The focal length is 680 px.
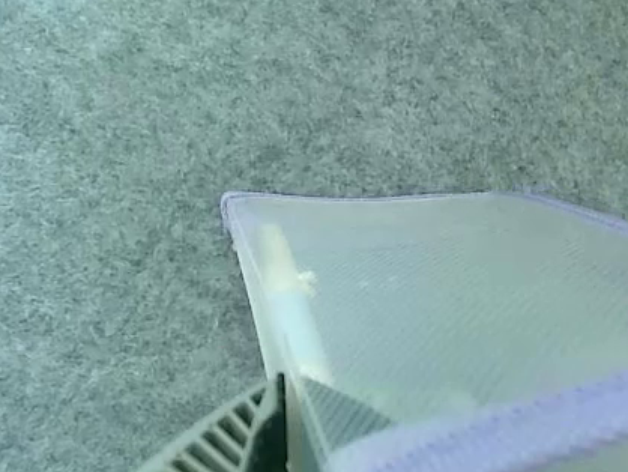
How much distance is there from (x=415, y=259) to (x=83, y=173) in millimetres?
133

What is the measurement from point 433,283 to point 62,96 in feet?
0.536

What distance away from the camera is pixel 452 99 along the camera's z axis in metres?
0.321

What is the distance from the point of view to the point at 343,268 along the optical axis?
9.06 inches

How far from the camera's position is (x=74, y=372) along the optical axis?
0.252 meters

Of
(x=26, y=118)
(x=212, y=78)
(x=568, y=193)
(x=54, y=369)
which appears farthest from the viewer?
(x=568, y=193)

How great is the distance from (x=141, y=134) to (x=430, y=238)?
0.404 feet

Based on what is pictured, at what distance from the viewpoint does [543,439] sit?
8.8 cm

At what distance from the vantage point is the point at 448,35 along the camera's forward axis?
329 mm

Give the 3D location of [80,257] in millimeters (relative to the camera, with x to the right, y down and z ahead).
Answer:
(-89, 9, 263)

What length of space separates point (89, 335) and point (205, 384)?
47 millimetres

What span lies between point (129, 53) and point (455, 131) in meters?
0.146

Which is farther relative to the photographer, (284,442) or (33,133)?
(33,133)

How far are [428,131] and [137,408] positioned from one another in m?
0.174

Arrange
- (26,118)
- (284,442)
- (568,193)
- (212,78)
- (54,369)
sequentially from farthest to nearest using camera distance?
(568,193), (212,78), (26,118), (54,369), (284,442)

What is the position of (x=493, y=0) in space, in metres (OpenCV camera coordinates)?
(0.088, -0.115, 0.340)

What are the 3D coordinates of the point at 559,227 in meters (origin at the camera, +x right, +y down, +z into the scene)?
(0.104, -0.004, 0.284)

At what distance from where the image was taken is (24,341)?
0.251 meters

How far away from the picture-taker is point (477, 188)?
31.2 cm

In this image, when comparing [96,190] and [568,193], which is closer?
[96,190]

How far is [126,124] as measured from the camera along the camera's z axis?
0.920 feet

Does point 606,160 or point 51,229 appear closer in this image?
point 51,229

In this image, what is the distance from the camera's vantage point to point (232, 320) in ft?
0.889
